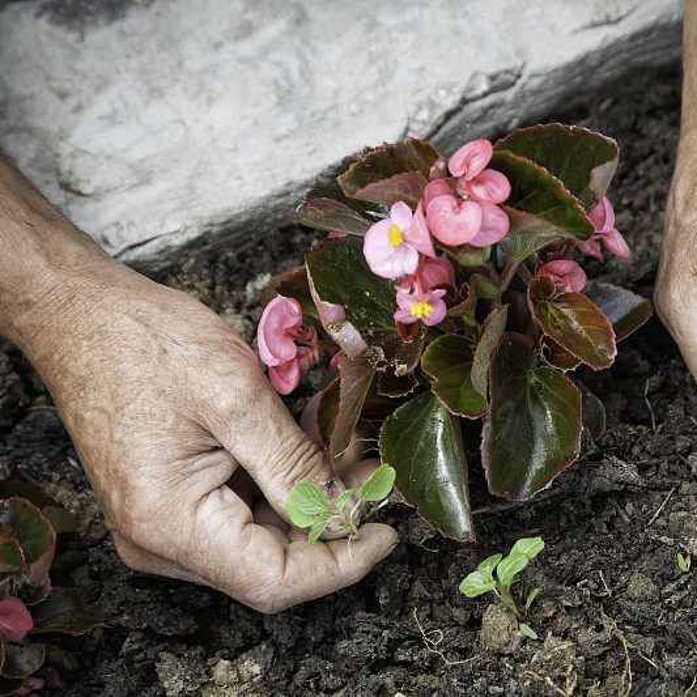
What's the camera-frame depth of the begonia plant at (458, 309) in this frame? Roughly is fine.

54 cm

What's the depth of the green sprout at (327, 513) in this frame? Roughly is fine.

55 cm

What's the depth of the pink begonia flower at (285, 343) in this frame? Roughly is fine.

56 cm

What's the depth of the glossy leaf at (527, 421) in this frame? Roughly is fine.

57 cm

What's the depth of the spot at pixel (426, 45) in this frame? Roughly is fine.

73 cm

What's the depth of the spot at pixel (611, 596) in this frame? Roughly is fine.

60 cm

